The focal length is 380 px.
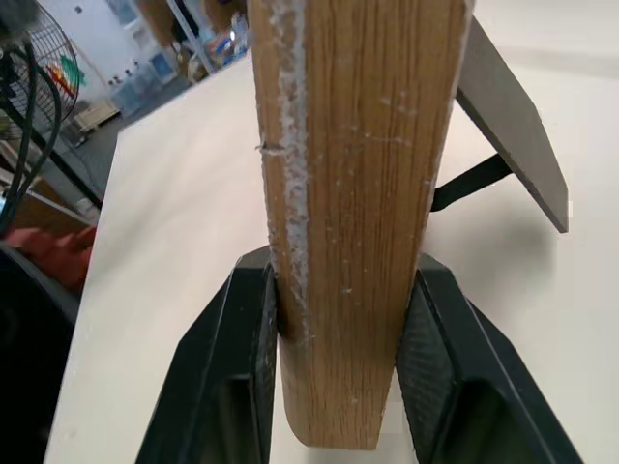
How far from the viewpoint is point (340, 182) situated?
62mm

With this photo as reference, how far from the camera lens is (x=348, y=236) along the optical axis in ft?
0.216

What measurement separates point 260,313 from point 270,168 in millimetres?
24

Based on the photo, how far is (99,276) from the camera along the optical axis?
12.33 inches

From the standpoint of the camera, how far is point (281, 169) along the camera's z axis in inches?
2.46

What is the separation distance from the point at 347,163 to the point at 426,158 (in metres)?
0.013

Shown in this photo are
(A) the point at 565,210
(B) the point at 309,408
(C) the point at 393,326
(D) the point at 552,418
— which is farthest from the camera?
(A) the point at 565,210

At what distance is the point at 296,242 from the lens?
0.220ft

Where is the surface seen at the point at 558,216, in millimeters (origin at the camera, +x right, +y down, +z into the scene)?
(86, -5, 128)

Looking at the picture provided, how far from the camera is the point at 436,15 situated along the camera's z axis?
54 mm

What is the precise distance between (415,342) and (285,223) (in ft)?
0.107

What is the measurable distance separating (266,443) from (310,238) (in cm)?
3.8

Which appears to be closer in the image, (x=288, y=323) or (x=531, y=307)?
(x=288, y=323)

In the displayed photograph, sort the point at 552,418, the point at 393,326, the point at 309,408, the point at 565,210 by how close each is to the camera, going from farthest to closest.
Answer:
the point at 565,210 > the point at 309,408 > the point at 393,326 > the point at 552,418

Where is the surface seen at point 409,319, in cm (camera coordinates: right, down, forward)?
(2.0, 1.7, 7.4)

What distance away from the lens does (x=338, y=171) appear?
2.43 inches

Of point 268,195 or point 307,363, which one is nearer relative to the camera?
point 268,195

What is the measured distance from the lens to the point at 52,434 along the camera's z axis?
200 millimetres

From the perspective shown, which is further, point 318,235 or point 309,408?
point 309,408

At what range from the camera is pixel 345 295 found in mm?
72

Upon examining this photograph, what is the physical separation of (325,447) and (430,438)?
0.056m

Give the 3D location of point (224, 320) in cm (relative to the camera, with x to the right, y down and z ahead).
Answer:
(-1.3, 1.4, 6.2)

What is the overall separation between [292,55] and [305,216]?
25 mm
